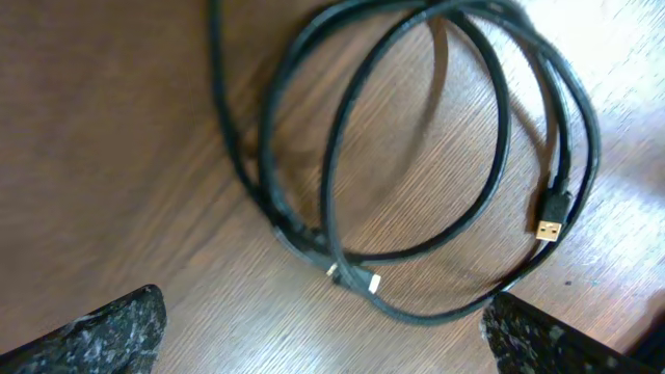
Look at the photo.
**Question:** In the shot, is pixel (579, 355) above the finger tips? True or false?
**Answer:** false

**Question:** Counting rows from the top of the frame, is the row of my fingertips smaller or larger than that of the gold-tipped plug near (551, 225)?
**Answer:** larger

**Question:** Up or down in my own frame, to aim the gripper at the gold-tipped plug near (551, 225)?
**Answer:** down

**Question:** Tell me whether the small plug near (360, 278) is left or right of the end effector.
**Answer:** right

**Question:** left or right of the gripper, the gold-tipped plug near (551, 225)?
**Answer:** right

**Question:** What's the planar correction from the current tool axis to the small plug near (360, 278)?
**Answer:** 1.6 cm to the right / 5.9 cm down

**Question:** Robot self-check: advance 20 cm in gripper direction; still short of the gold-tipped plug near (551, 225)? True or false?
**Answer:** false

